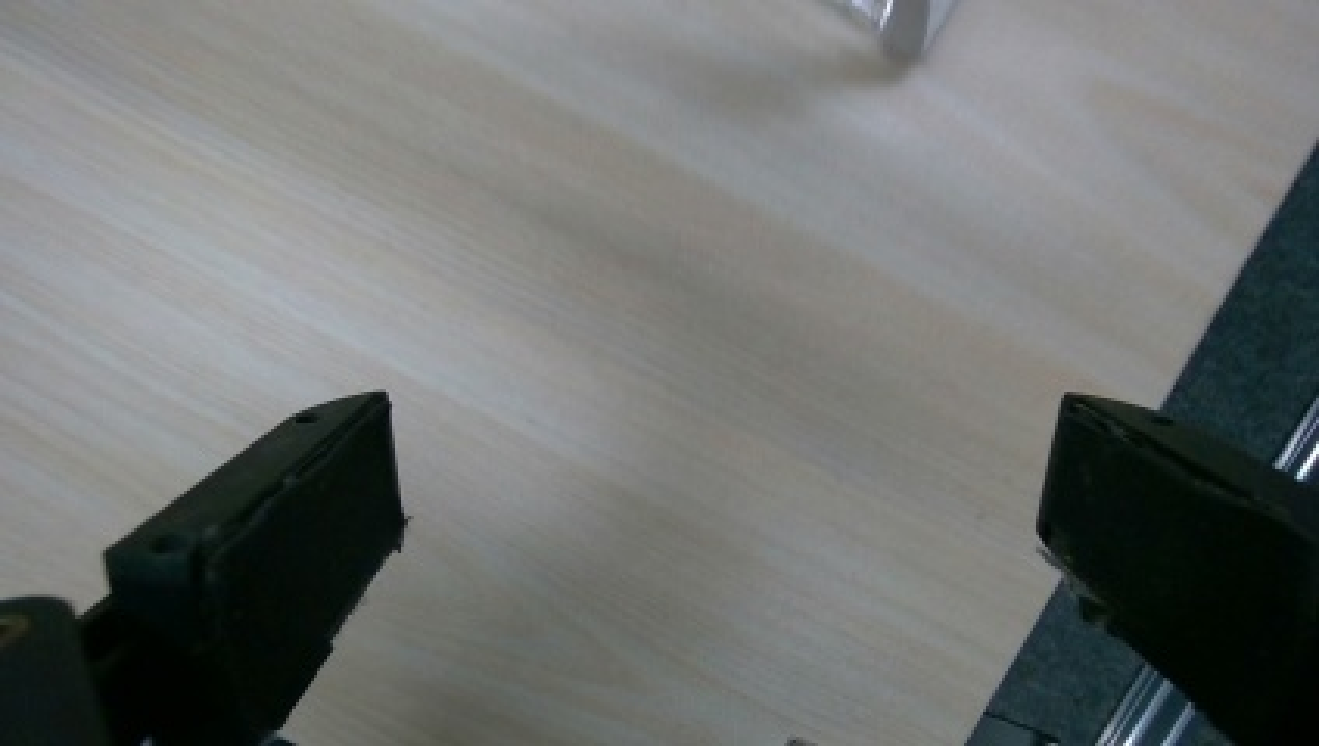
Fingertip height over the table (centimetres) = 6.6
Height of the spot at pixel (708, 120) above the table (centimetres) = 0.0
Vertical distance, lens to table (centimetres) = 17.7
